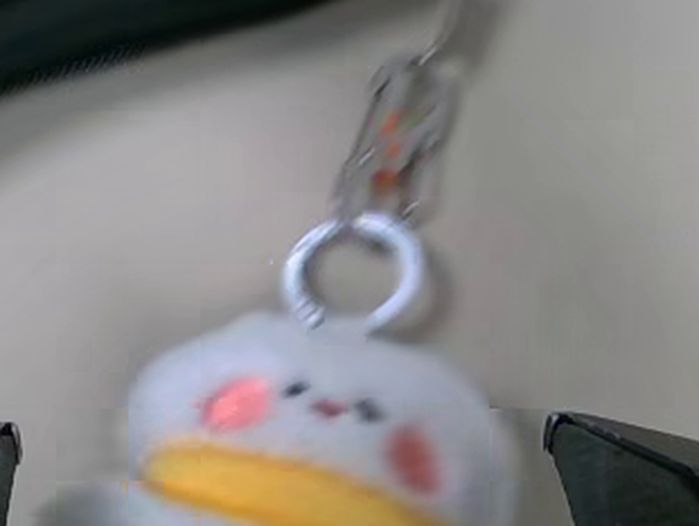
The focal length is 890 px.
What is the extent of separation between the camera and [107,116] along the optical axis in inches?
5.64

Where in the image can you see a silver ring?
(359, 267)

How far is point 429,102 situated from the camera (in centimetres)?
14.5

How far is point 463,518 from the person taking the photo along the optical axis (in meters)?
0.101

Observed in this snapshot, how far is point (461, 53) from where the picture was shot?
5.81 inches

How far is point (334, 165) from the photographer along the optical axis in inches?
5.54

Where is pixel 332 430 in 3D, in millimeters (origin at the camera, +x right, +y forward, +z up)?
(-2, 100, -19)

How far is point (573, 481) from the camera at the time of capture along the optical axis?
0.322 ft

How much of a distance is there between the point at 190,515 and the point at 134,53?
0.271 ft

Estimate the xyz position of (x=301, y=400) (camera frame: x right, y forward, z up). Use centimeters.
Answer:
(-0.6, 10.4, -1.6)

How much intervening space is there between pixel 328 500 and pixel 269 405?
14 mm

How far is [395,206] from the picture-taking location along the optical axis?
0.139 meters

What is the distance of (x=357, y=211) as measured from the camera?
138mm
